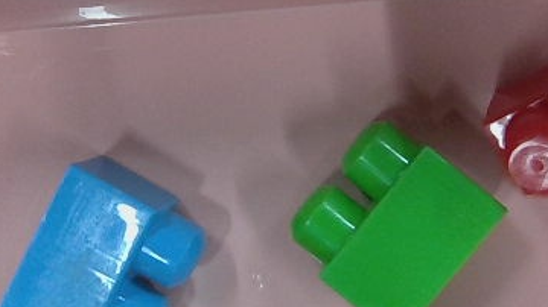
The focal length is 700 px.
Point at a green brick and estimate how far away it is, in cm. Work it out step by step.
Position in the image: (393, 254)
Edges: (338, 290), (445, 160)
Apparent size = sqrt((445 - 338)^2 + (290 - 160)^2) = 168 px
True size ≈ 6.2 cm
Distance = focal length * true size / apparent size = 700 * 6.2 / 168 = 25.8 cm
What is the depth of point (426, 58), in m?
0.283
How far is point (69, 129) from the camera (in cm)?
29.4
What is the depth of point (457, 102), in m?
0.283
